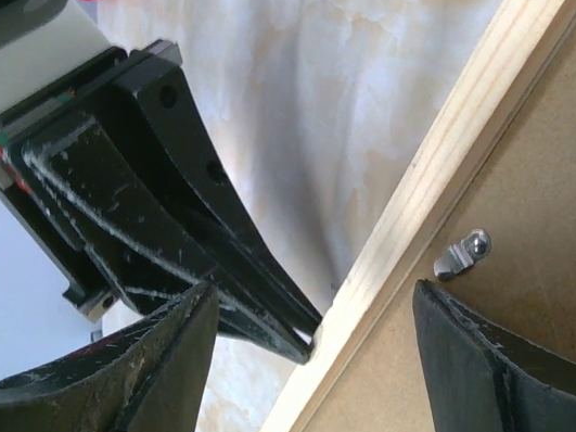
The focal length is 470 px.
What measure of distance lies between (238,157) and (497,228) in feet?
0.556

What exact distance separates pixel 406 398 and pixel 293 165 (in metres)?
0.115

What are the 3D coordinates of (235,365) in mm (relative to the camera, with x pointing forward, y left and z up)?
(304, 33, -96)

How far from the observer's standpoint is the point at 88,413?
2.74 inches

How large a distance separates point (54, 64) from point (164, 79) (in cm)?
3.5

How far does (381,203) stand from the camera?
0.572 feet

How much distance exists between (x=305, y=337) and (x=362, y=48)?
4.58 inches

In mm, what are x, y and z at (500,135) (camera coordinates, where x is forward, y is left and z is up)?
(124, -58, 22)

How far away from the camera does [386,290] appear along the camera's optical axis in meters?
0.157

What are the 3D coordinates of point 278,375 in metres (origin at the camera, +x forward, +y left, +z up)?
(0.257, 0.005, -0.087)

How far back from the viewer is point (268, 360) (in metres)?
0.264

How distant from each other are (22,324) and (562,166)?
0.742m

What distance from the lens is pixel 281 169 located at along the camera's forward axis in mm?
233

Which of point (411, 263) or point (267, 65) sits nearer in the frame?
point (411, 263)

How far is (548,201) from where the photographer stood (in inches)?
4.66

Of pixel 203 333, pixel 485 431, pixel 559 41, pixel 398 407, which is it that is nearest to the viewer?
pixel 485 431

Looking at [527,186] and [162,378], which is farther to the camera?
[527,186]

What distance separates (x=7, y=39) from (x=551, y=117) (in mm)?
152

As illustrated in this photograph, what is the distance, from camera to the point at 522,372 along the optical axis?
0.246ft

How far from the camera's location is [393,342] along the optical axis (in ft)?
0.534

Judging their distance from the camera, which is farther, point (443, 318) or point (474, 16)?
point (474, 16)

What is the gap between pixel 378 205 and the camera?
17.6cm

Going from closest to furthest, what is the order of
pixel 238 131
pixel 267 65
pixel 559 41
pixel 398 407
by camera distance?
pixel 559 41, pixel 398 407, pixel 267 65, pixel 238 131
